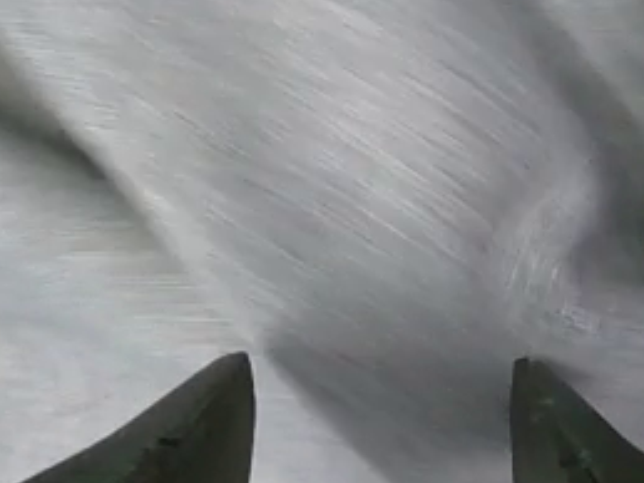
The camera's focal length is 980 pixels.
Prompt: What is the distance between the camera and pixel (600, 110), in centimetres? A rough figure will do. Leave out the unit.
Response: 17

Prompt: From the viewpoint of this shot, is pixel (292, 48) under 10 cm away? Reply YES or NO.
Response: NO

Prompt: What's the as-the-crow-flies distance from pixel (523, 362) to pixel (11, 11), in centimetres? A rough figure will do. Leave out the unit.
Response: 11

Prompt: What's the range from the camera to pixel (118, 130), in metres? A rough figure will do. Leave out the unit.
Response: 0.19

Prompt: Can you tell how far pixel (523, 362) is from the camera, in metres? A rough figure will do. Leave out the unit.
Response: 0.17

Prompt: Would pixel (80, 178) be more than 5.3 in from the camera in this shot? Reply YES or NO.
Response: YES

